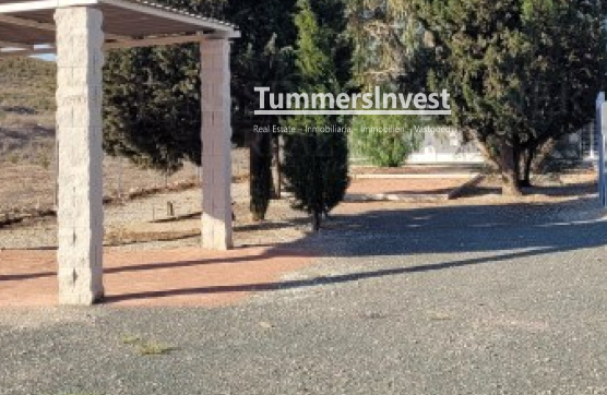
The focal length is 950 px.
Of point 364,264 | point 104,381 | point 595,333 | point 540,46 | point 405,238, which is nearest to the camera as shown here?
point 104,381

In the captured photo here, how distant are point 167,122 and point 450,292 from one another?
10.1 meters

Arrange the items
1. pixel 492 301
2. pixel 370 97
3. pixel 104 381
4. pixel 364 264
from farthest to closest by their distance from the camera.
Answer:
pixel 370 97, pixel 364 264, pixel 492 301, pixel 104 381

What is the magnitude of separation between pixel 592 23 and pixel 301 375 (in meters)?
19.7

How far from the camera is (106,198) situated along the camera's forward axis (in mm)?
25983

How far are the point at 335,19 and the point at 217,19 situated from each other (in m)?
2.94

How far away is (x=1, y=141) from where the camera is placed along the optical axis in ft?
121

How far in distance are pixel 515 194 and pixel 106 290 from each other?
16.6m

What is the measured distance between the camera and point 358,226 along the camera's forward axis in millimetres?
19274

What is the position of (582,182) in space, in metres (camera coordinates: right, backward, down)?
(9.56, -32.07, -0.51)

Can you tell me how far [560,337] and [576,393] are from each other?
6.13ft

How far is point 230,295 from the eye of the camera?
11170 millimetres

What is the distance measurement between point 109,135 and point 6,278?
24.1 feet

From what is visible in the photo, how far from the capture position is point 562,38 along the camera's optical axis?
23892 mm

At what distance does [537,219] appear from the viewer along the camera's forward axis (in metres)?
20.1

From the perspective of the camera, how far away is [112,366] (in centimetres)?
768

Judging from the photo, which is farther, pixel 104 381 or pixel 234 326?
pixel 234 326

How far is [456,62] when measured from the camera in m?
25.0

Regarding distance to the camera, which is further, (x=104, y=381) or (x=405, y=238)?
(x=405, y=238)

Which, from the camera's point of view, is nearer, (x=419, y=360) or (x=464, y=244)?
(x=419, y=360)

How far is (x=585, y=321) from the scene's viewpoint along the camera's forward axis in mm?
9034

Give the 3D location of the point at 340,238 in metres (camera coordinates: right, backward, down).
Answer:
(0.66, -17.03, 0.72)

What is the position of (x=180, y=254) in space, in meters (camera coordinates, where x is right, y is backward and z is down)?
(-1.92, -15.14, 0.88)
